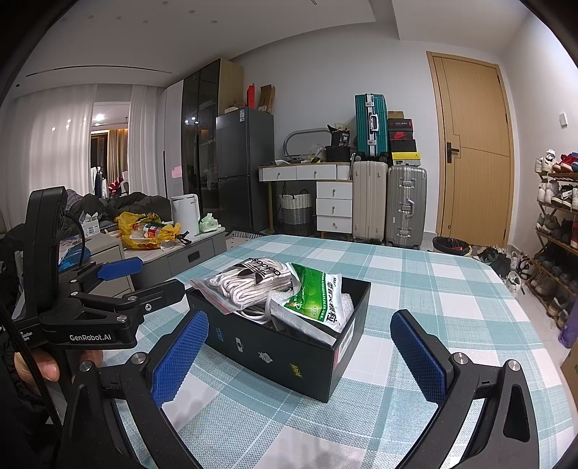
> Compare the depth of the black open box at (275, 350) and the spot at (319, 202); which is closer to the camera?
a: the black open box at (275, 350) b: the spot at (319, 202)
a
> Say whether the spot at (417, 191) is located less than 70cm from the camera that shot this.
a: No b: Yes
a
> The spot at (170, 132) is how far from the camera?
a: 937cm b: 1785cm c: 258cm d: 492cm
c
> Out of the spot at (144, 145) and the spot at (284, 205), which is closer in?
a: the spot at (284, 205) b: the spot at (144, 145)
a
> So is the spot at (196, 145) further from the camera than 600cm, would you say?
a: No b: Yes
a
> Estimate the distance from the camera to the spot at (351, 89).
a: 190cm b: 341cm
a
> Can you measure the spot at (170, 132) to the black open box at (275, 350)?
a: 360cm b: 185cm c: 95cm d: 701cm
a
